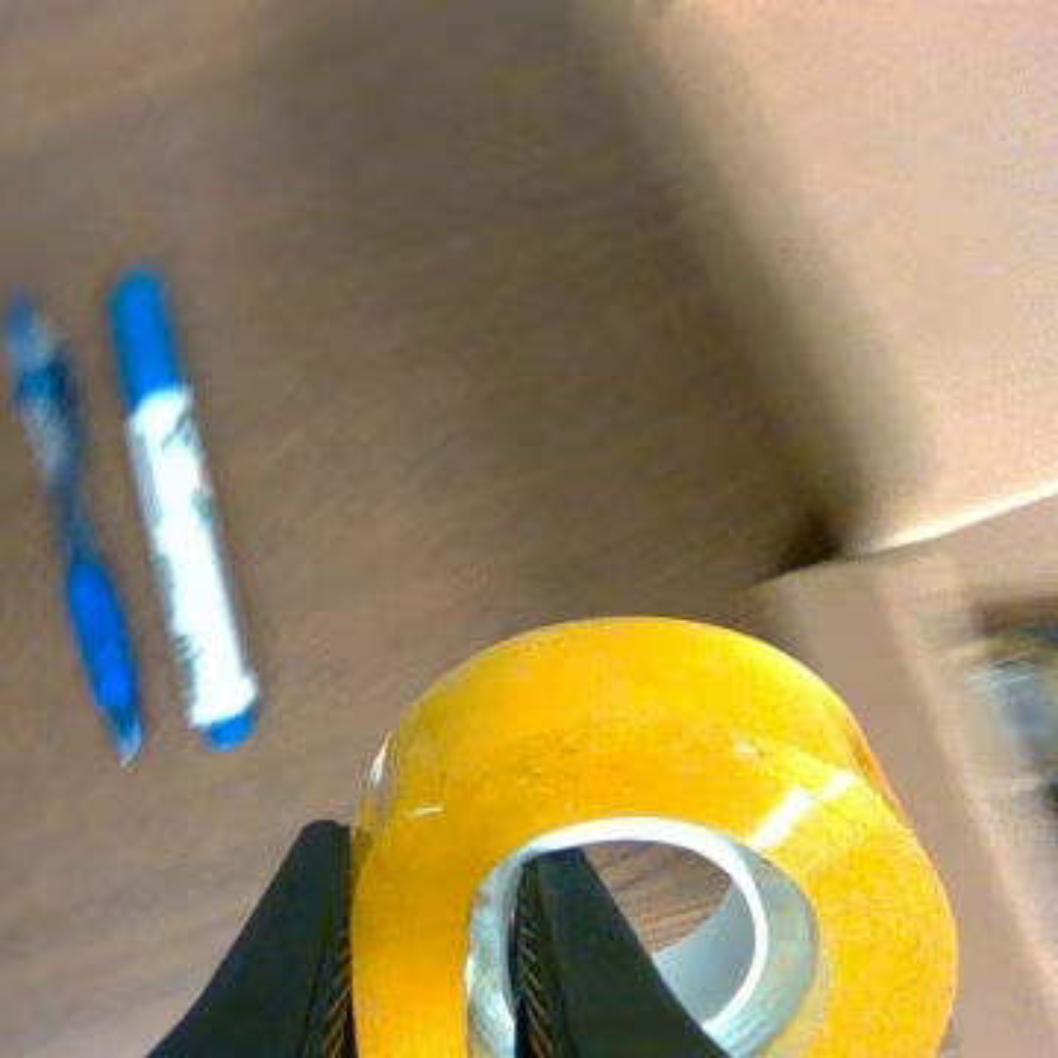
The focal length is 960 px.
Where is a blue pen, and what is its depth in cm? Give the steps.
Pixel: (30, 342)
Edges: (18, 294), (133, 753)
Span in the image = √((133 - 18)² + (753 - 294)²) = 473 px
Real span ≈ 14.8 cm
Depth = focal length × real span / span in the image = 960 × 14.8 / 473 = 30.0 cm
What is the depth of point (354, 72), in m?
0.294
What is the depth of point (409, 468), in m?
0.280
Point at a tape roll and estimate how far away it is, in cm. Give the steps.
Pixel: (633, 730)
Edges: (360, 837), (912, 837)
Span in the image = 912 - 360 = 552 px
Real span ≈ 4.6 cm
Depth = focal length × real span / span in the image = 960 × 4.6 / 552 = 8.0 cm
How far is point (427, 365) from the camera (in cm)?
28.2
